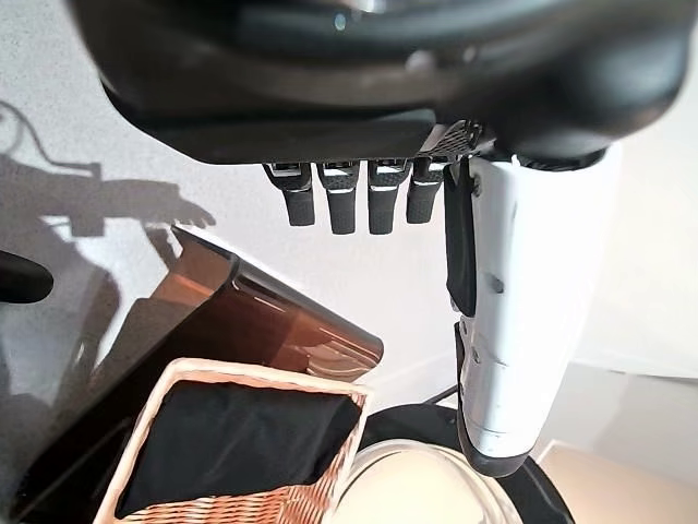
Prompt: Checking: how far is the black garment @ (x=221, y=439) from my camera right now? Measure in mm.
Response: 296 mm

Prompt: The black garment @ (x=221, y=439): how long? Measure in mm.
Response: 222 mm

